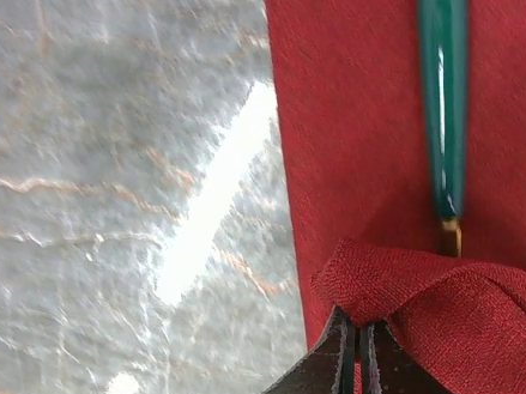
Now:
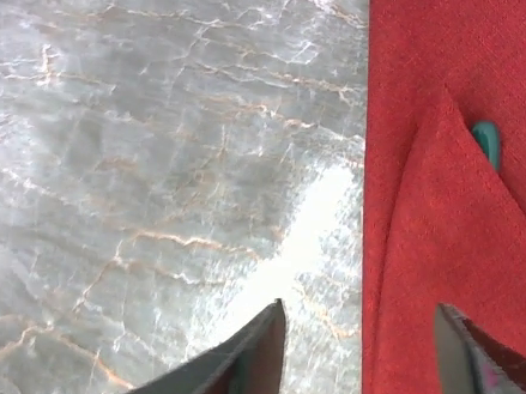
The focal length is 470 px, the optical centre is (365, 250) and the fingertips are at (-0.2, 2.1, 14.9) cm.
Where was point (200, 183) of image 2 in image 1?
[22, 94]
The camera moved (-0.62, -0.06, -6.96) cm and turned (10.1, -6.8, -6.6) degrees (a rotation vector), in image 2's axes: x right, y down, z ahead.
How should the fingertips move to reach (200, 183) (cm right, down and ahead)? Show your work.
In image 1: (22, 94)
Lens distortion: small
Corrected for the turn = (22, 94) rotated by (-10.1, 6.8, 6.6) degrees = (127, 159)
Disparity in x = 127 - 200 = -73 px
Pixels from centre = 127 - 365 = -238 px
Depth = (focal length * move right - pixels from centre * move ahead) / disparity = (470 * (-0.62) - (-238) * (-6.96)) / (-73) = (-291.4 - 1656.48) / (-73) = -1947.88 / (-73) = 26.7 cm
Right of the camera = (x - centre x) * depth / focal length = (200 - 365) * 26.7 / 470 = -9.4 cm
Down from the camera = (y - centre y) * depth / focal length = (183 - 250) * 26.7 / 470 = -3.8 cm
Offset = (right, down, depth) - fingertips = (-9.4, -3.8, 26.7) - (-0.2, 2.1, 14.9) = (-9.2, -5.9, 11.8) cm
If I closed now, would that point be between the fingertips? no
